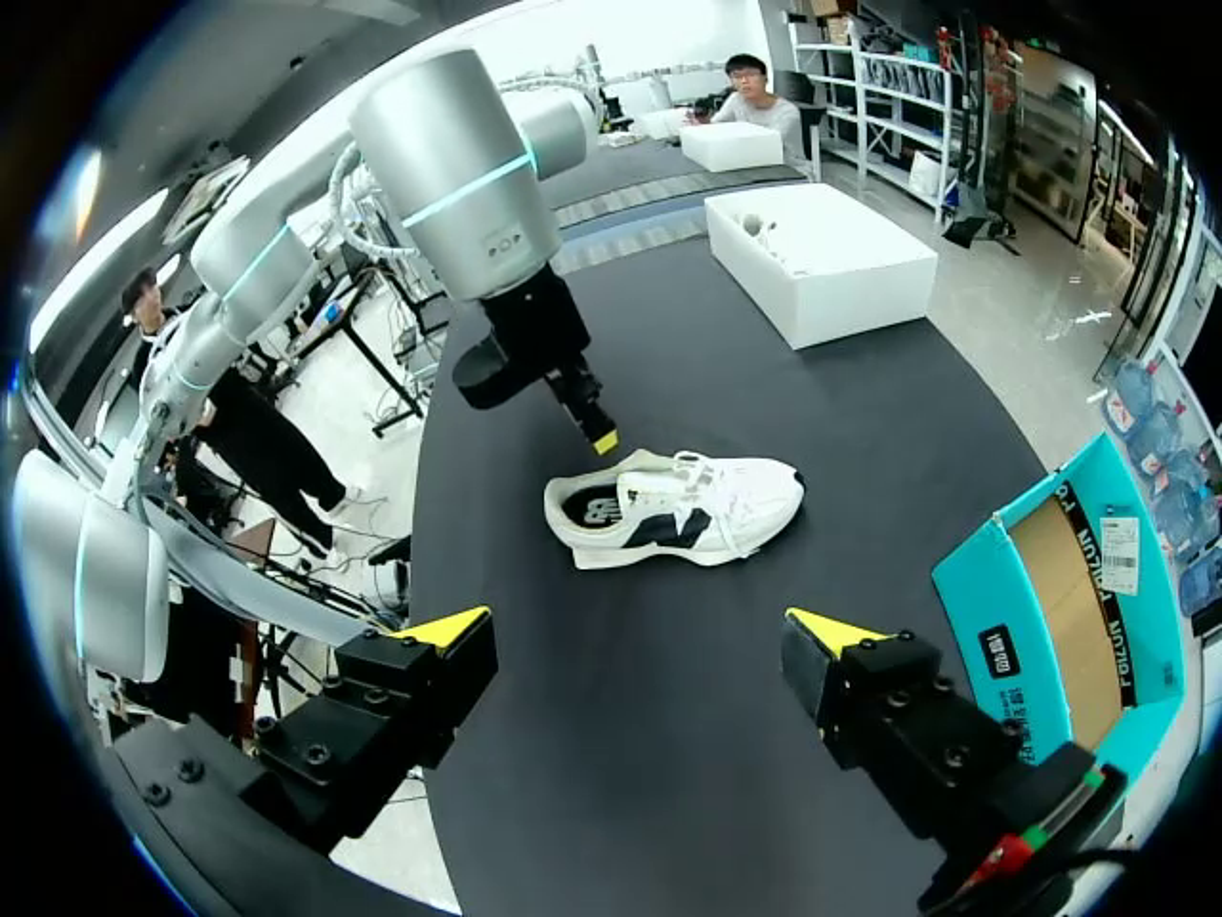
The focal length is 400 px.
**Question:** A crop window starts centred on the image; to move it farther from the white box at (833, 272), should it slide right or left?
**Answer:** left

**Question:** Suppose the image is mirrored so that its top and bottom trade places. Is the white box at (833, 272) then on the right or left side?
**Answer:** right

